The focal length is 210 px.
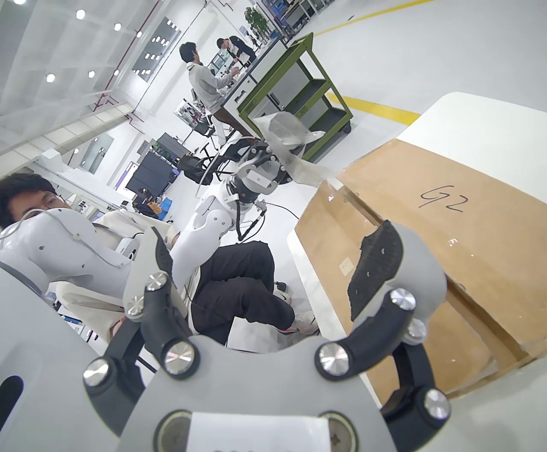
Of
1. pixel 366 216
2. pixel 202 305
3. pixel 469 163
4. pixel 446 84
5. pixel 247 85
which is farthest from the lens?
pixel 247 85

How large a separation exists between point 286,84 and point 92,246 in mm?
1843

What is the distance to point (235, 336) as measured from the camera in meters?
1.41

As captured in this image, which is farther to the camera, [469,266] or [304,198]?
[304,198]

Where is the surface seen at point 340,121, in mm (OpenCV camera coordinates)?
(597, -743, 1527)

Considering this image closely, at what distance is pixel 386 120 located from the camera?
136.8 centimetres

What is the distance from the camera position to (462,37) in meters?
1.28

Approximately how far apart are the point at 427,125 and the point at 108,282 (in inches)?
31.42

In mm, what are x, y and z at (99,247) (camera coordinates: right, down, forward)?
(-300, 53, 372)

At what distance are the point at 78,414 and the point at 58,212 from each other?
0.29m

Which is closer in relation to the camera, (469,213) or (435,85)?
(469,213)

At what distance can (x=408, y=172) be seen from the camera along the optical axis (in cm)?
27.1

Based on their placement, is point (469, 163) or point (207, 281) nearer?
point (469, 163)

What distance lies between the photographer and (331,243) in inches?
12.53

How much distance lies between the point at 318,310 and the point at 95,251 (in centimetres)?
46.9

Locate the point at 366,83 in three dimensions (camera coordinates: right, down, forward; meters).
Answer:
(0.974, -1.258, 1.811)

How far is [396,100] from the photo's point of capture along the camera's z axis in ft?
4.61

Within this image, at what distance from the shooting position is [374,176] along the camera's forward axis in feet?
1.00

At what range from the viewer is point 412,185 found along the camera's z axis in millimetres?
255

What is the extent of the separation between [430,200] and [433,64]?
1.92 meters

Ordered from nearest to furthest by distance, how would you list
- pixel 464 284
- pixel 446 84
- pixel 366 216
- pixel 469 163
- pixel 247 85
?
1. pixel 464 284
2. pixel 366 216
3. pixel 469 163
4. pixel 446 84
5. pixel 247 85

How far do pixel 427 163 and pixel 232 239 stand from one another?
208.0 cm

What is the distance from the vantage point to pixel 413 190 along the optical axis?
251 millimetres
